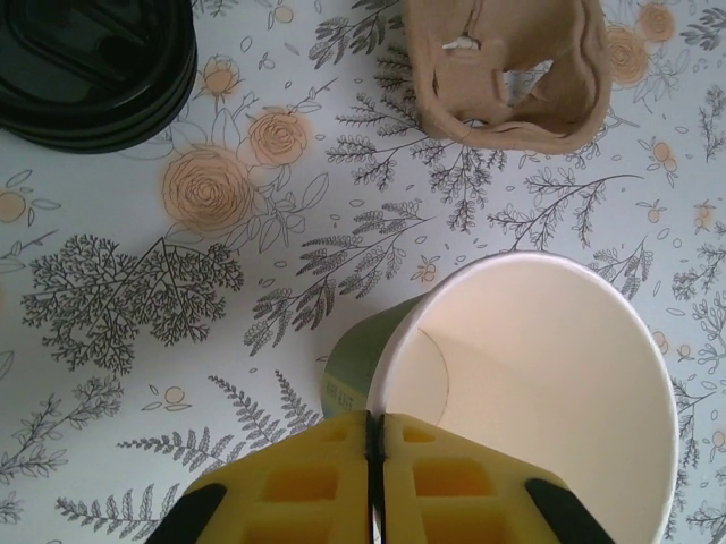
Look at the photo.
Operator: In this frame rotated by 180 degrees, is the black lid seen at [99, 73] to the left or right of the mint cup seen at [523, 356]?
Robot: right
Operator: If the black lid seen at [99, 73] slid into the mint cup seen at [523, 356], which way would the mint cup seen at [523, 356] get knocked from the camera's view, right or left?
Robot: right
